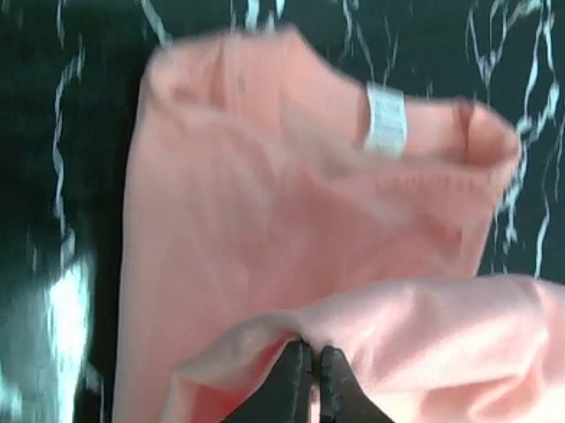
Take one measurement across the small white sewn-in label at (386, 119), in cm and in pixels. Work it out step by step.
True size ≈ 3.4 cm
Endpoints: (385, 153), (388, 88)
Size in the image = sqrt((388 - 385)^2 + (153 - 88)^2) = 65 px
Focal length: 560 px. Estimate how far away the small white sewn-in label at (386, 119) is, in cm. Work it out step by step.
Distance = focal length * true size / size in the image = 560 * 3.4 / 65 = 29.3 cm
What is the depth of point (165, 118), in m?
0.23
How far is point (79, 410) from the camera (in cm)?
24.0
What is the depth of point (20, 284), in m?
0.22
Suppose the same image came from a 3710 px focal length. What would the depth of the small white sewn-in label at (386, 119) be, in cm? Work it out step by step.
Distance = focal length * true size / size in the image = 3710 * 3.4 / 65 = 194.1 cm
